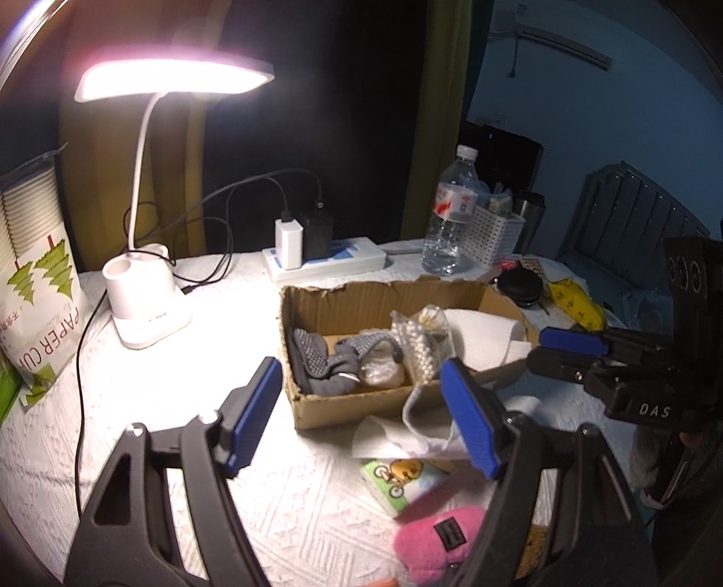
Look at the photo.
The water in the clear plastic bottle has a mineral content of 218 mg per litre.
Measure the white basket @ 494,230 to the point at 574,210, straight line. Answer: Close to 183 cm.
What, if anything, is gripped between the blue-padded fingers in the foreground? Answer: Nothing
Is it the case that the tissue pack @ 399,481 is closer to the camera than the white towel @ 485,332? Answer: yes
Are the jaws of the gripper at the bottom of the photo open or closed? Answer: Open
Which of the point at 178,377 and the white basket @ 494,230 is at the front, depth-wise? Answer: That's the point at 178,377.
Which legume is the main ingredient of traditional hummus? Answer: Chickpeas
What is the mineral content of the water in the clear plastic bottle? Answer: 218 mg per litre
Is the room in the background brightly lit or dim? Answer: Dim
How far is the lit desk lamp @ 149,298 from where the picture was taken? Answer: The depth is 26 cm.
